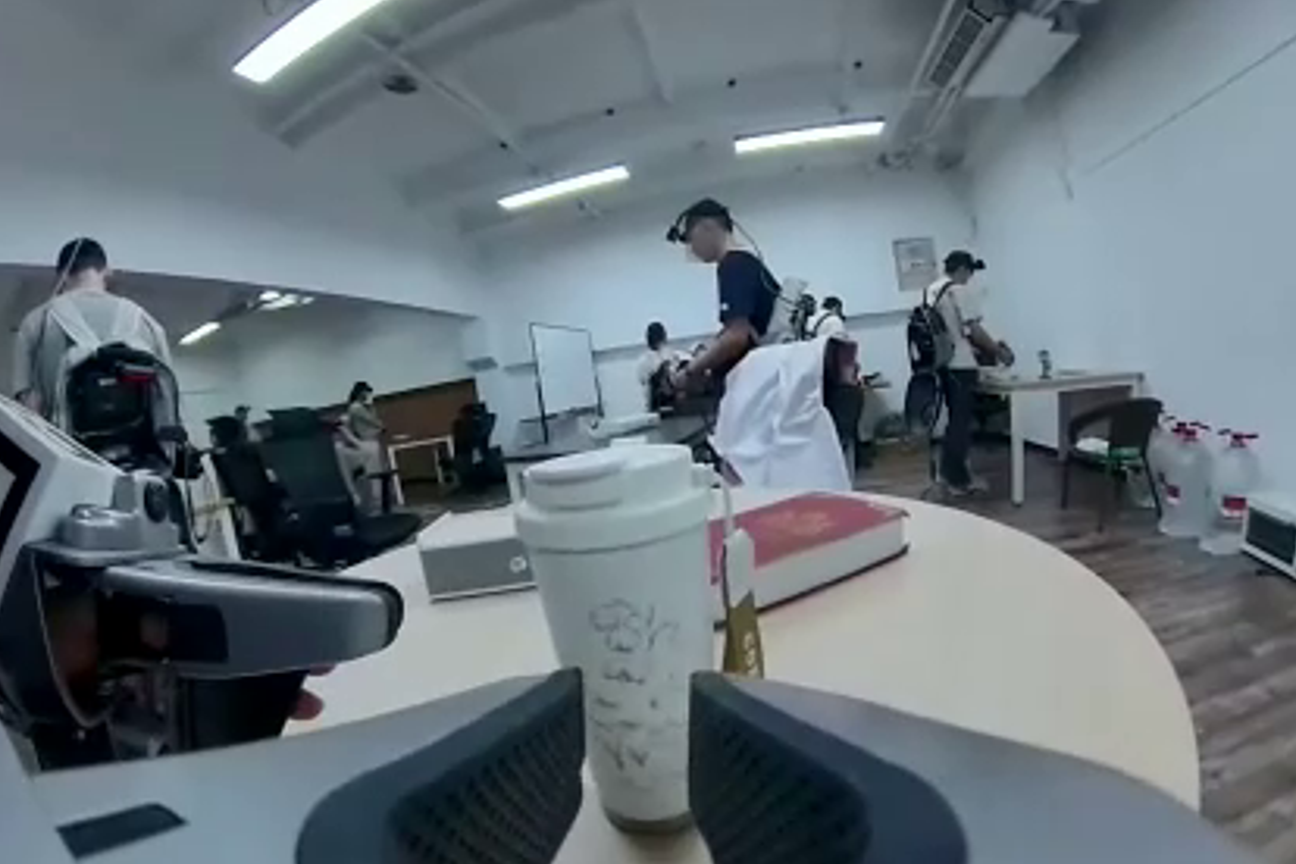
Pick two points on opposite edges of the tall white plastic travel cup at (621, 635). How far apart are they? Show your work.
Physical size ≈ 6.9 cm
Endpoints: (551, 637), (711, 634)
Size in pixels = √((711 - 551)² + (637 - 634)²) = 160 px
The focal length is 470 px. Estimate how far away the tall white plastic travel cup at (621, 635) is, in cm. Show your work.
Depth = focal length · physical size / size in pixels = 470 · 6.9 / 160 = 20.3 cm
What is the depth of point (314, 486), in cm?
230.1
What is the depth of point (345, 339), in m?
5.42
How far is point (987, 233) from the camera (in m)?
3.95
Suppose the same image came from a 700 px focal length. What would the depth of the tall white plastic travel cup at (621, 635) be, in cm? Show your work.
Depth = focal length · physical size / size in pixels = 700 · 6.9 / 160 = 30.2 cm
